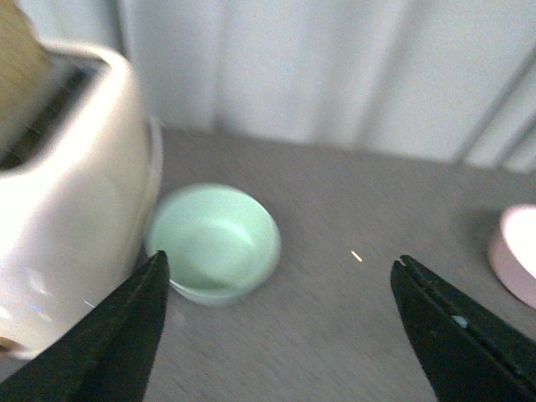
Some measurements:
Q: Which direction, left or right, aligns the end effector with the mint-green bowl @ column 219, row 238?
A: Left.
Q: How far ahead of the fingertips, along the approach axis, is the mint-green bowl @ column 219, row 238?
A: 23.1 cm.
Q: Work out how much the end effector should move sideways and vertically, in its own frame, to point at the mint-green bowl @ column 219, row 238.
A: Left by 3.7 cm; down by 16.8 cm.
